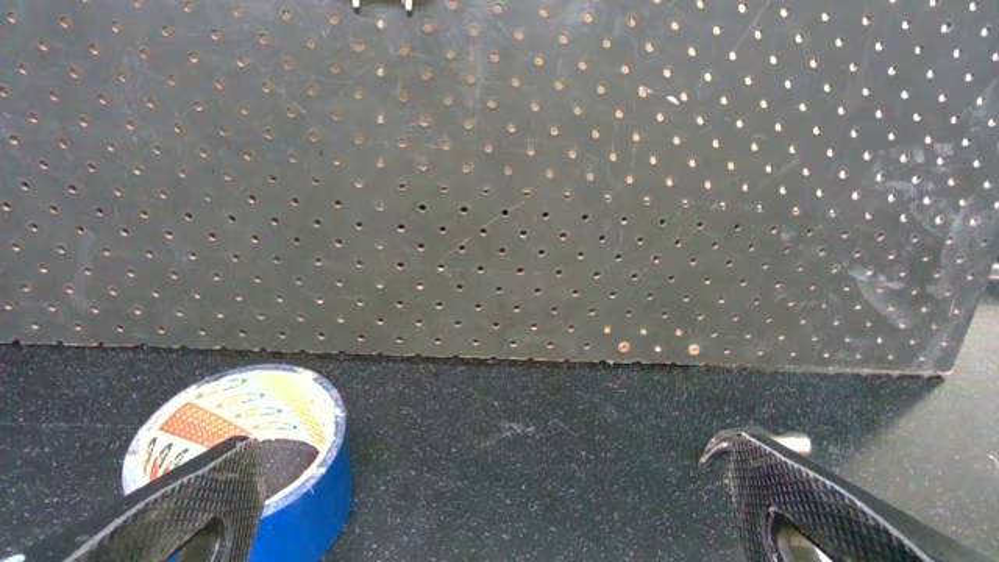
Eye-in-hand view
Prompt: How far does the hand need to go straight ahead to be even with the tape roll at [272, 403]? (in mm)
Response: approx. 131 millimeters

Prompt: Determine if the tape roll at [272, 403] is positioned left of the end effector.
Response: yes

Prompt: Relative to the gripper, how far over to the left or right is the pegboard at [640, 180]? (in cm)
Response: 8.5 centimeters to the right

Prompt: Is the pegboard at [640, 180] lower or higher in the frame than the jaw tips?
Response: higher

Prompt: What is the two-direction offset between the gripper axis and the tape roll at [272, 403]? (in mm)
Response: 121 millimeters to the left; 108 millimeters down

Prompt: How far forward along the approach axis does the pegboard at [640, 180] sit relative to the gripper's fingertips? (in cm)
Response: approx. 23.9 centimeters

